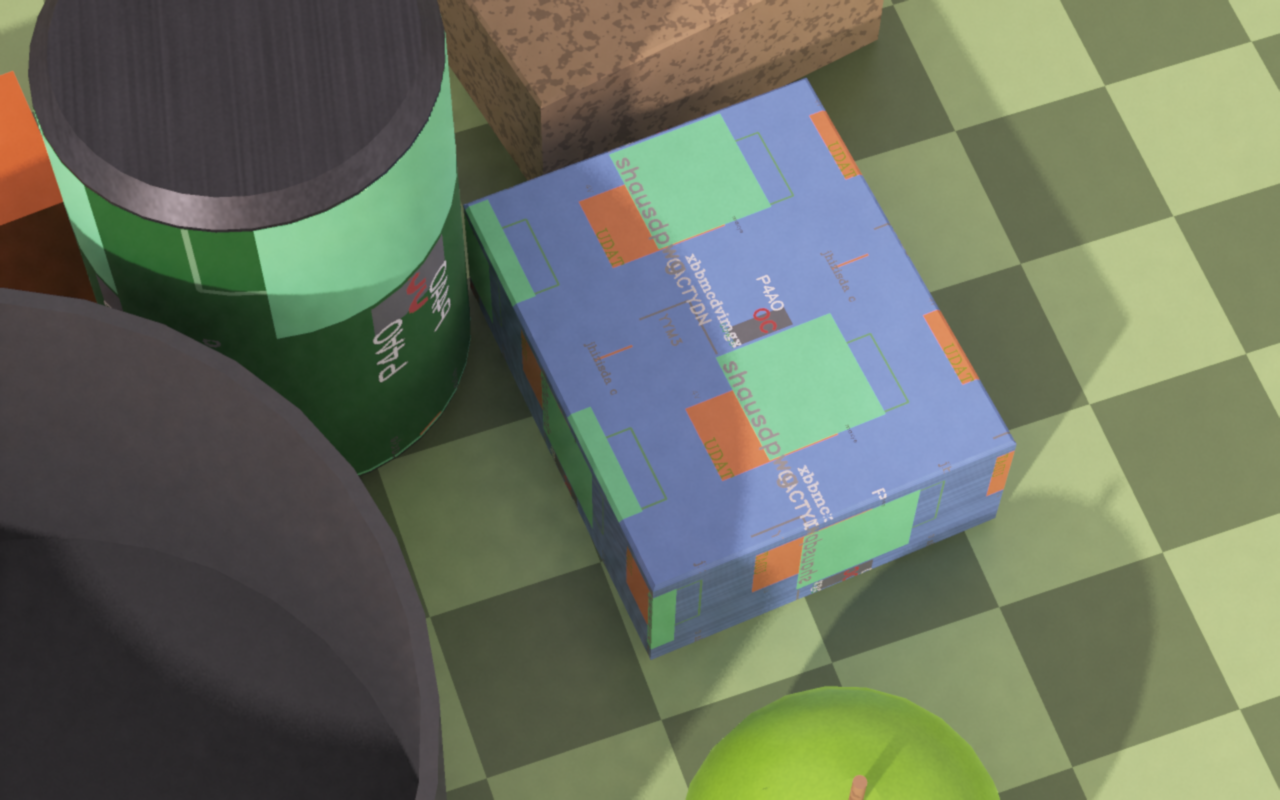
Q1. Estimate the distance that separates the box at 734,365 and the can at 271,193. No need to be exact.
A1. 4 inches

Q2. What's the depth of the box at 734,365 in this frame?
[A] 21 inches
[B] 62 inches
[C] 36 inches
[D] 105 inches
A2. [A] 21 inches

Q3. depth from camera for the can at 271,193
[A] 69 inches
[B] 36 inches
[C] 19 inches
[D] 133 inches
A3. [C] 19 inches

